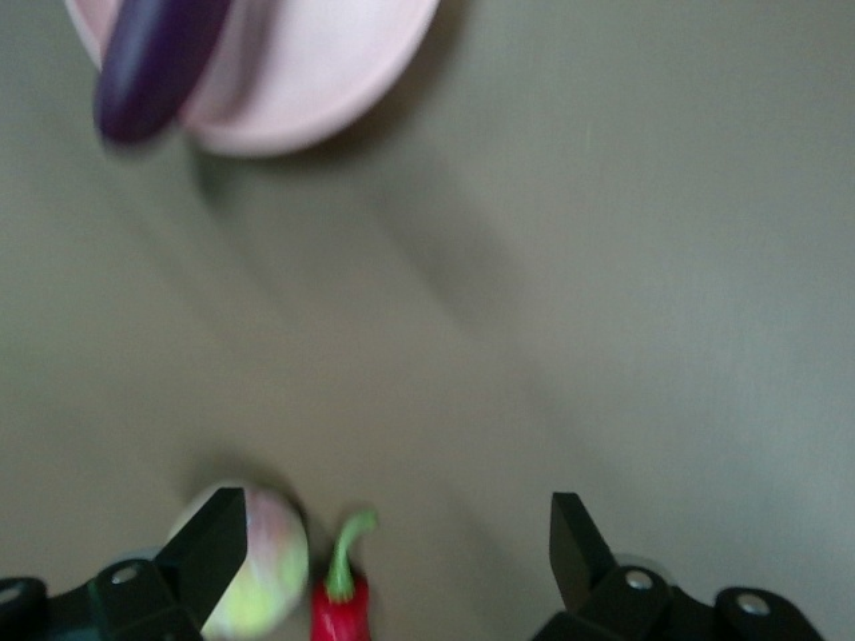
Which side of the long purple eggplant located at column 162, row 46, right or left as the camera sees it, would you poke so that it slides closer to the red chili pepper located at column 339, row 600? left
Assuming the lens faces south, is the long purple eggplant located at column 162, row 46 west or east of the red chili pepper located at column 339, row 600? east
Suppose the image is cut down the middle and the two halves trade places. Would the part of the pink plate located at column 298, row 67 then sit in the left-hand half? no
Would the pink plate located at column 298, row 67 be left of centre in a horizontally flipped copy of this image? no
